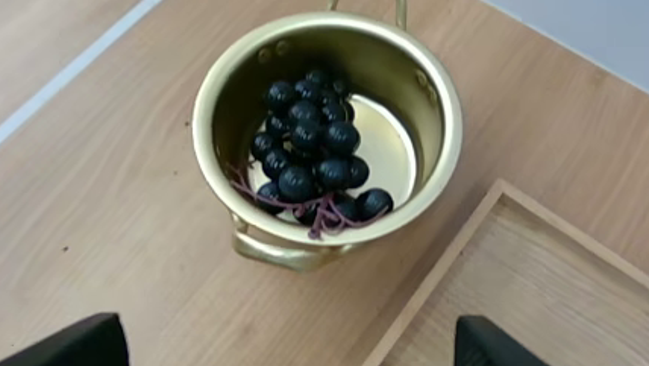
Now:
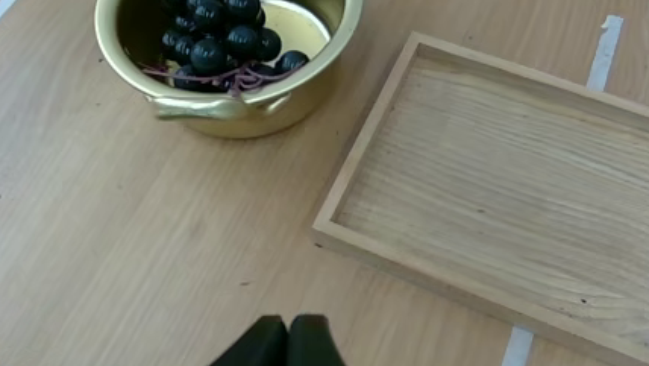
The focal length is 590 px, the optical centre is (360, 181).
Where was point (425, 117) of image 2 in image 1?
[491, 270]
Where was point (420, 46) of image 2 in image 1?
[503, 196]
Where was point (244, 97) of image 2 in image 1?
[323, 238]
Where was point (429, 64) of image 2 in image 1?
[508, 213]
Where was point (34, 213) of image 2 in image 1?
[96, 274]
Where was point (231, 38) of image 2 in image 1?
[322, 169]
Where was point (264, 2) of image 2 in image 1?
[357, 102]
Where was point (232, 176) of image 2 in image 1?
[290, 284]
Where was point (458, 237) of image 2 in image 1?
out of view
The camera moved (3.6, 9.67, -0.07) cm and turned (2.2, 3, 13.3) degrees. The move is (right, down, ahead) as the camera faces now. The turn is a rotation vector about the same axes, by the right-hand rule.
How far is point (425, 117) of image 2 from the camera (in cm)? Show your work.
Same point in image 1: (491, 270)
Lens distortion: small
With the camera's turn undone = (491, 270) rotated by (-2.2, -3, -13.3) degrees = (479, 263)
Shift in y = 263 − 117 = 146 px
Pixels from centre = 263 − 181 = 82 px
Depth = (focal length × move down − pixels from centre × move ahead) / shift = (590 × 9.67 − 82 × (-0.07)) / 146 = (5705.3 − (-5.74)) / 146 = 5711.04 / 146 = 39.1 cm
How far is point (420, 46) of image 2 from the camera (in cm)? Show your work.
Same point in image 1: (503, 196)
Lens distortion: small
With the camera's turn undone = (503, 196) rotated by (-2.2, -3, -13.3) degrees = (473, 189)
Shift in y = 189 − 46 = 143 px
Pixels from centre = 189 − 181 = 8 px
Depth = (focal length × move down − pixels from centre × move ahead) / shift = (590 × 9.67 − 8 × (-0.07)) / 143 = (5705.3 − (-0.56)) / 143 = 5705.86 / 143 = 39.9 cm
